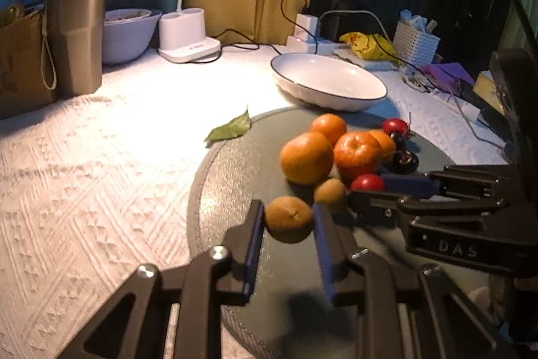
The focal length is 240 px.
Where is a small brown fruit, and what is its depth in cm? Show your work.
Pixel: (288, 218)
Edges: (289, 195), (289, 243)
Size in the image = 243 − 195 = 48 px
Physical size ≈ 2.3 cm
Distance = focal length × physical size ÷ size in the image = 240 × 2.3 ÷ 48 = 11.5 cm
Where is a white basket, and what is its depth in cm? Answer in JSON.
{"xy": [415, 42], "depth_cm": 50.2}
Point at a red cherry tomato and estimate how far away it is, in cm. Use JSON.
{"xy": [368, 182], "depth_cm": 18.1}
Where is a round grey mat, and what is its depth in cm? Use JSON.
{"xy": [230, 178], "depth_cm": 19.0}
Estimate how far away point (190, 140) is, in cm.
21.7
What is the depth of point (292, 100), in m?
0.314
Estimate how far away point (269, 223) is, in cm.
10.8
